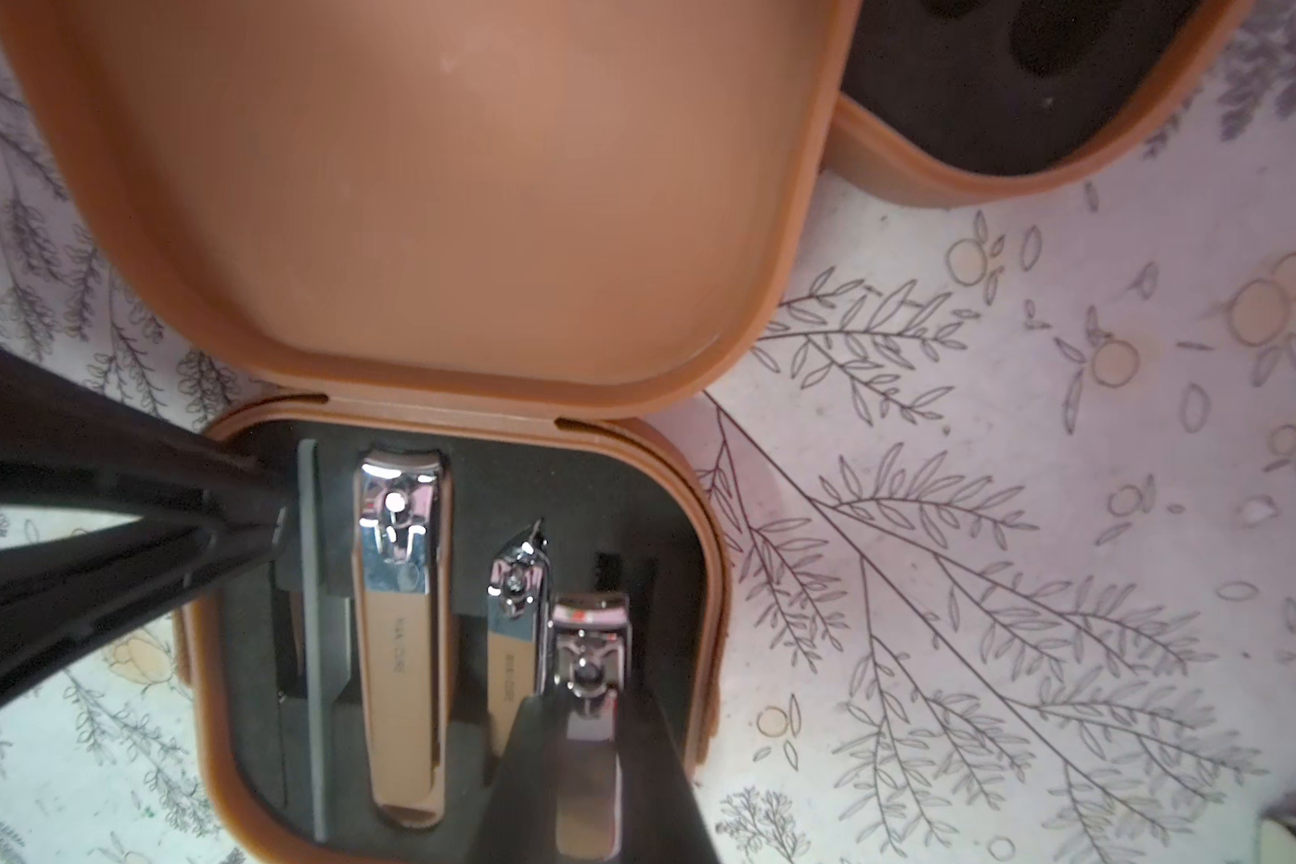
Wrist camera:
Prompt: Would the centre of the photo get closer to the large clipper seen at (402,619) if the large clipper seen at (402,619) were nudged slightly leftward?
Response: no

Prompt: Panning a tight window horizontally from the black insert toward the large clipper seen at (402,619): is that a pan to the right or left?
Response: left

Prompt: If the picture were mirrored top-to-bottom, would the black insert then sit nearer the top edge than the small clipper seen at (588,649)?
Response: no

